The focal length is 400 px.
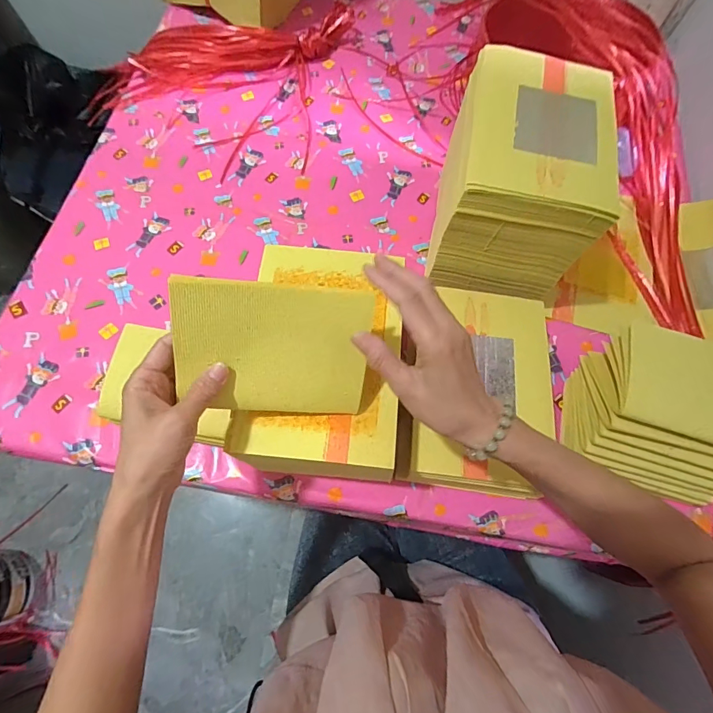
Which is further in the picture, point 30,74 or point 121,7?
point 121,7

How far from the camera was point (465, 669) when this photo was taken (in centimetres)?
24.6

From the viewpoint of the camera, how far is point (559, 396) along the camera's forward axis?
530mm

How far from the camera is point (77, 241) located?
0.58 meters

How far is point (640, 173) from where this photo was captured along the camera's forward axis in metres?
0.60

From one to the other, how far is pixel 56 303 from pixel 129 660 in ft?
1.50

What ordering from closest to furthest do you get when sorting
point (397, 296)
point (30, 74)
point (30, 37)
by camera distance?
point (397, 296) → point (30, 74) → point (30, 37)

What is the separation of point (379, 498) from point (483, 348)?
219 millimetres

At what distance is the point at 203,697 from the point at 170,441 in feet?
3.49

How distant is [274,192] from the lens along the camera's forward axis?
0.63 meters

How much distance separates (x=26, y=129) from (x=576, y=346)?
51.37 inches

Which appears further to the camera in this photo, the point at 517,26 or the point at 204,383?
the point at 517,26

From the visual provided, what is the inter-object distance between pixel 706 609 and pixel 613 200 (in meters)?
0.36

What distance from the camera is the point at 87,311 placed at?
540 mm

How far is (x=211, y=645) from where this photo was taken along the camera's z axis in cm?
101.6

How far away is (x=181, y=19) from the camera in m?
0.74

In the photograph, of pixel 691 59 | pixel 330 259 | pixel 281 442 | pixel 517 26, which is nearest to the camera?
pixel 281 442

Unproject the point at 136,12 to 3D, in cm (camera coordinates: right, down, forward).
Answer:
(-61.1, -95.6, 110.9)

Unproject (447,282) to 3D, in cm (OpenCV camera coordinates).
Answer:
(12.6, -10.2, 55.0)

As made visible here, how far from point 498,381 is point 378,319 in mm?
211

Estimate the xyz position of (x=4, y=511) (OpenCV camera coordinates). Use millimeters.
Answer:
(-975, 428, 1105)

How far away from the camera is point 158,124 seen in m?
0.67
